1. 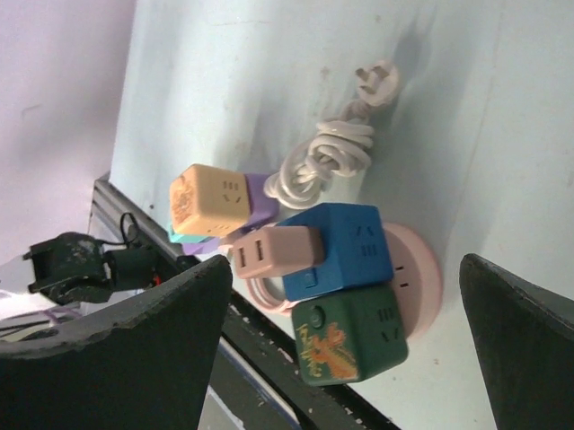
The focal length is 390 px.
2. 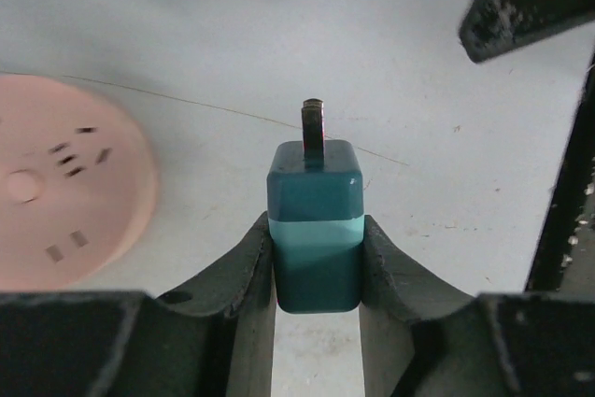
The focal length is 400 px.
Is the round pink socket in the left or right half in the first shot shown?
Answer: Right.
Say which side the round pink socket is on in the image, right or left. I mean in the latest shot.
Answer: Left.
